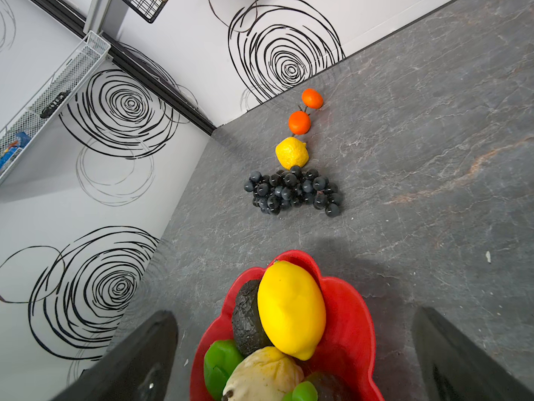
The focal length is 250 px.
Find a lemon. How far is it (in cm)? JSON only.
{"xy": [292, 154], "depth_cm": 42.3}
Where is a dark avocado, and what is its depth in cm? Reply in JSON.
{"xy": [250, 335], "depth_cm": 27.5}
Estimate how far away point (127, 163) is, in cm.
76.3
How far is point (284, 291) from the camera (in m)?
0.251
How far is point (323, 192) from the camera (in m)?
0.361
